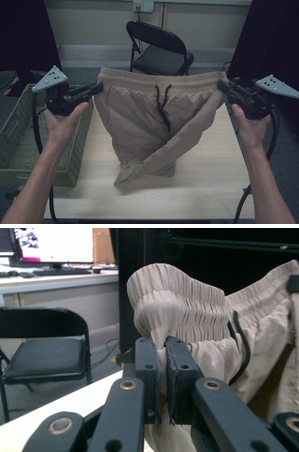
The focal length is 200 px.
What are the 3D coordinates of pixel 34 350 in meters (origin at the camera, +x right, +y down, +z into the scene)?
(-0.663, 0.062, 1.129)

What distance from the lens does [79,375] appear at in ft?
3.356

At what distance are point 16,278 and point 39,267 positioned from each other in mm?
337

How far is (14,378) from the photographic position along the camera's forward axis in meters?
0.937

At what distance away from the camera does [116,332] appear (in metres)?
2.184

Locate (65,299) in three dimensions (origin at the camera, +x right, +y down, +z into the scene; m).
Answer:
(-0.659, -0.320, 1.564)

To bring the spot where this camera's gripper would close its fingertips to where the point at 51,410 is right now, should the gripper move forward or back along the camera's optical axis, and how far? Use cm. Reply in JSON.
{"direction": "forward", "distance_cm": 36.4}

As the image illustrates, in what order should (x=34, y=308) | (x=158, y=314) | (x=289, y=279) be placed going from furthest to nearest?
(x=34, y=308), (x=289, y=279), (x=158, y=314)

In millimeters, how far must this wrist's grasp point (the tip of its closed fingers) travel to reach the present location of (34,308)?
832

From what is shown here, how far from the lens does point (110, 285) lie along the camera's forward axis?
1856 mm

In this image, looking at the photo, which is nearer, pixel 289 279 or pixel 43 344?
pixel 289 279

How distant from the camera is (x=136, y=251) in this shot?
4.940ft

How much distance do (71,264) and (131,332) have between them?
0.826m

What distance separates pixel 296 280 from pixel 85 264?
73.41 inches

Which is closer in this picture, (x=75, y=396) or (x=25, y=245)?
(x=75, y=396)

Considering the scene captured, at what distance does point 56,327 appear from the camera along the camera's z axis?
89.1cm

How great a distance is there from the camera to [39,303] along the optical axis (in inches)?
55.78

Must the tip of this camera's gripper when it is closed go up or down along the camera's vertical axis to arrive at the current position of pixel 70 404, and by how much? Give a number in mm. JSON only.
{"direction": "down", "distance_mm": 156}

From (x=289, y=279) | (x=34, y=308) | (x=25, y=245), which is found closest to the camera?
(x=289, y=279)

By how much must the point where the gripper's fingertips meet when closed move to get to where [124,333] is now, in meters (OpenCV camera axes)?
(-0.220, -0.060, 1.640)

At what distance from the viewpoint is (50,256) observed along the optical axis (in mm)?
1610

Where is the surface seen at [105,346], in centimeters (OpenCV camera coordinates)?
(-46.3, 6.4, 213.6)

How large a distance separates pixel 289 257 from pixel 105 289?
135.4 cm

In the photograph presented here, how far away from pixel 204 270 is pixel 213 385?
1450 millimetres

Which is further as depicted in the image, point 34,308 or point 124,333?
point 124,333

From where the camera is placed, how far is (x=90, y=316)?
5.923 feet

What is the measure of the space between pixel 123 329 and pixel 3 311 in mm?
1028
